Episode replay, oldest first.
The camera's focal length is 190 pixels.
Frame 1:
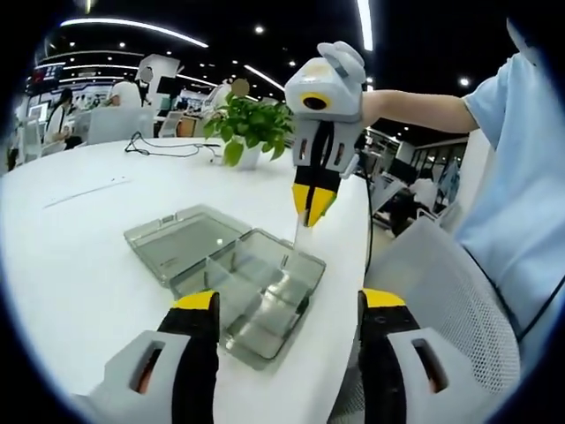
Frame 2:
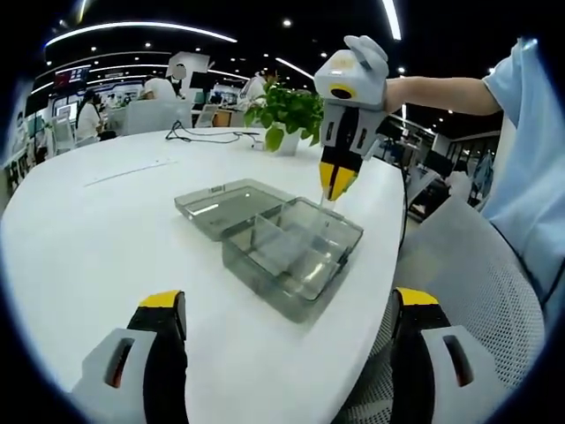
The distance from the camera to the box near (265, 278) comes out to 0.16 metres.
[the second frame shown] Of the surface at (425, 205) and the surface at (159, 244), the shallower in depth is the surface at (159, 244).
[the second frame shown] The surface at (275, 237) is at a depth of 0.21 metres.
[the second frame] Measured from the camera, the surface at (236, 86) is 4.34 metres away.
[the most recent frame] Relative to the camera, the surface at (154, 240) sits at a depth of 0.20 metres.
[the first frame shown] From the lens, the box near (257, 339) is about 0.16 metres away.
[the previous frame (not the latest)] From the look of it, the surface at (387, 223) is 2.70 metres from the camera.
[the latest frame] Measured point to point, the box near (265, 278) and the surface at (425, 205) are 2.99 metres apart.
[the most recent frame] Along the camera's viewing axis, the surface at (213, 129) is 1.01 metres out.
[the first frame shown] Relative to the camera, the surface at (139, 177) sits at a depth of 0.38 metres.
